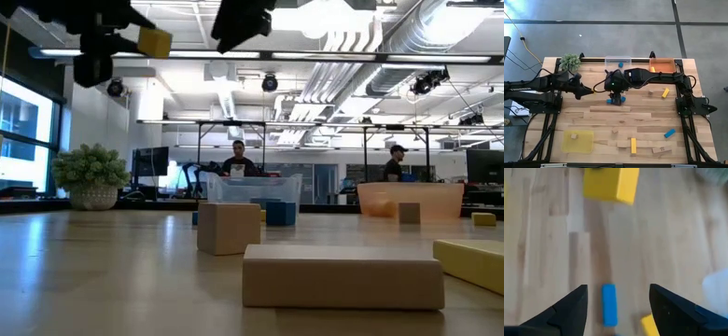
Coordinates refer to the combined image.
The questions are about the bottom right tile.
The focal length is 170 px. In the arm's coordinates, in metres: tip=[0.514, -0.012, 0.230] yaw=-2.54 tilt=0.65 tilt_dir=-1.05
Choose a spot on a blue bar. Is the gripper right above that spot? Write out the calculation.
Blue bar: pixel (609, 304)
Spot straight below the gripper: (603, 304)
Offset right in the image ≈ 0.013 m
Offset up in the image ≈ 0.001 m
Image right, in the arm's axes = (cos(yaw), sin(yaw)) = (cos(-2.54), sin(-2.54)) = (-0.824, -0.566)
Image up, in the arm's axes = (-sin(yaw), cos(yaw)) = (0.566, -0.824)
Move = offset right × image right + offset up × image up = 0.013 × (-0.824, -0.566) + 0.001 × (0.566, -0.824) = (-0.010, -0.008) m
Goal = tip + move = (0.514, -0.012) + (-0.010, -0.008) = (0.504, -0.020) m
Length of the move = √((-0.010)² + (-0.008)²) = 0.013 m
Lined up (within 0.02 m)? 0.013 < 0.02, so yes
